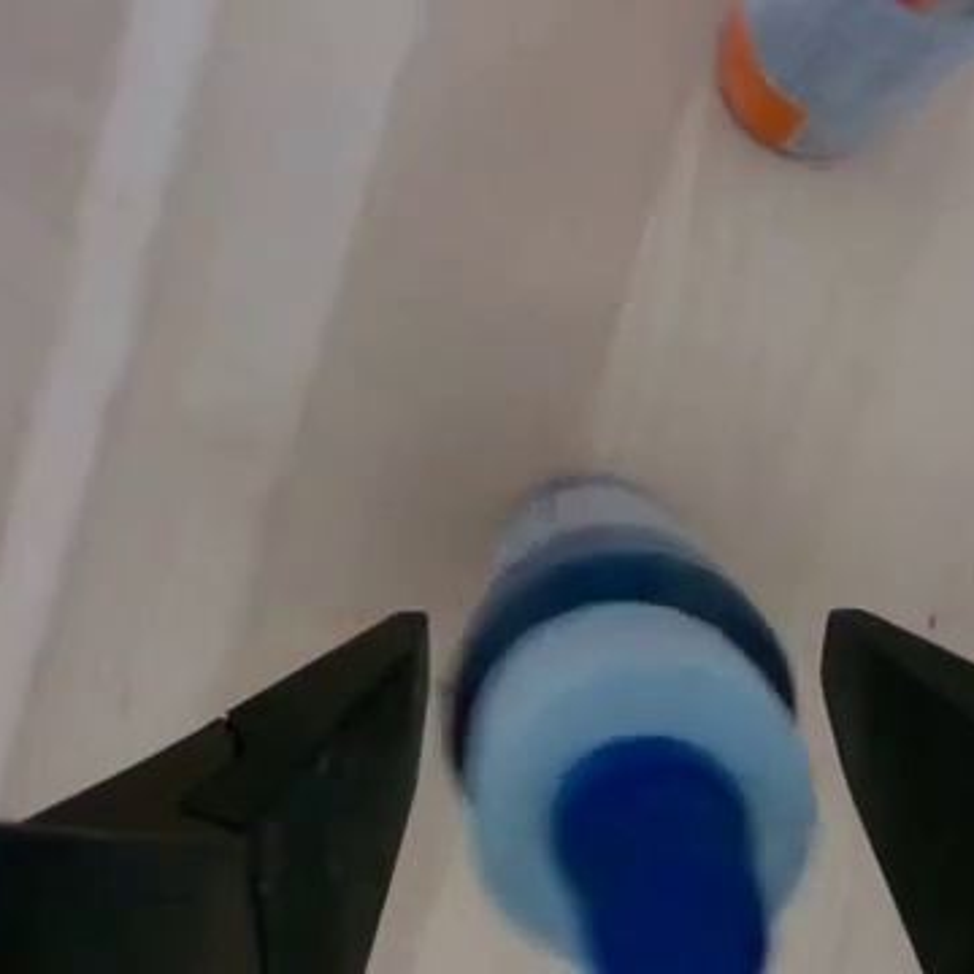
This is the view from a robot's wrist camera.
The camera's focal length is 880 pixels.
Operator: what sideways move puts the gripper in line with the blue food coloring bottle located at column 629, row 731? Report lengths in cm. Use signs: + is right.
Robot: -0.5
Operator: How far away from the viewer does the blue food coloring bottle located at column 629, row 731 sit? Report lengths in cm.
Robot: 5.8
